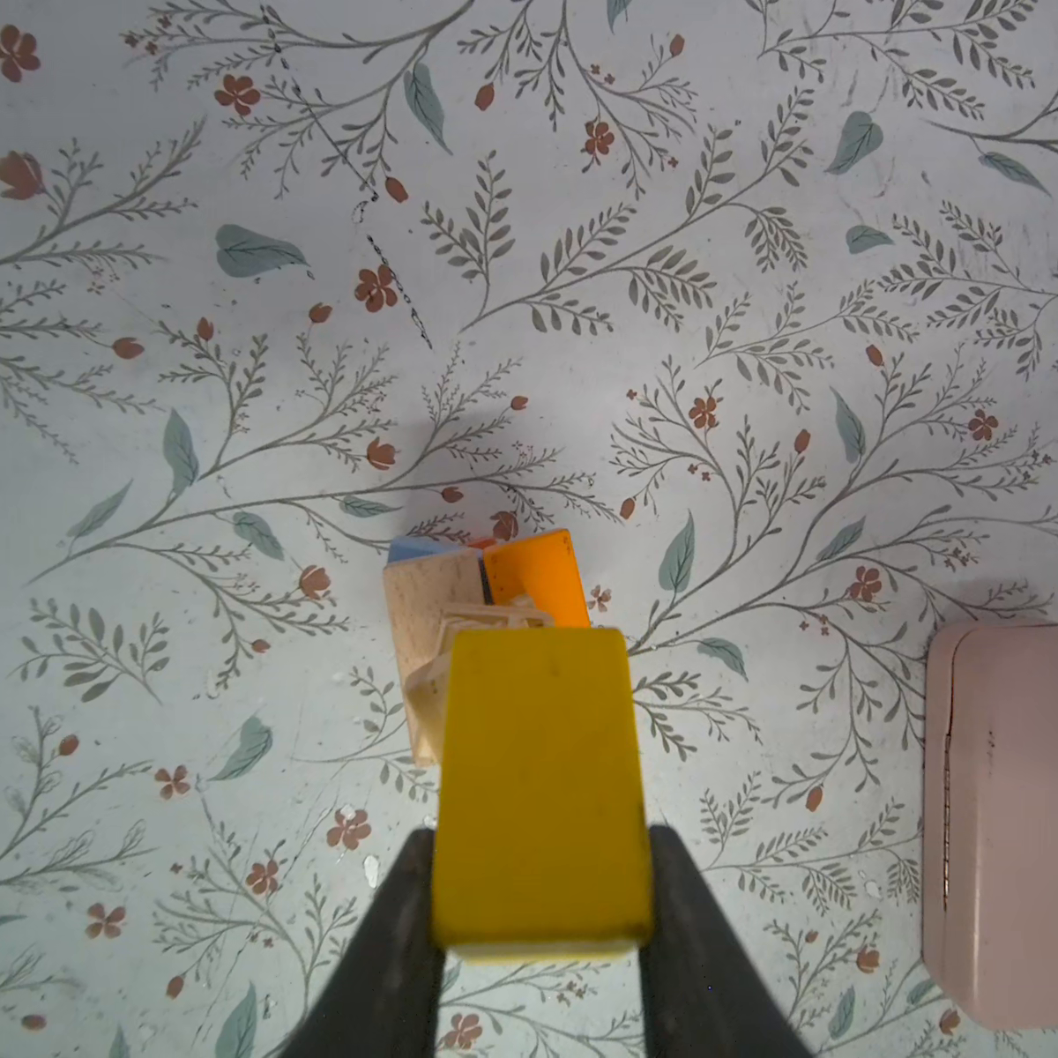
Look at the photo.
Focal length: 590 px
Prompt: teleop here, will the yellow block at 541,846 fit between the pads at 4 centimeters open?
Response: yep

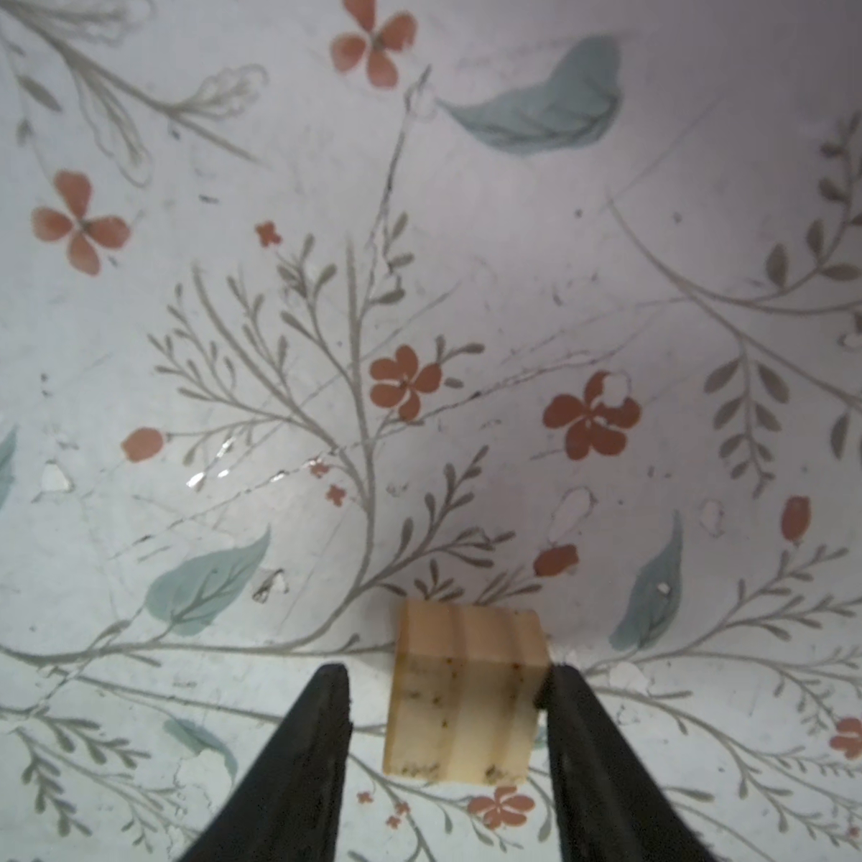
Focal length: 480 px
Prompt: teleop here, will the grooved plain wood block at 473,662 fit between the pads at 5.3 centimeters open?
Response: yep

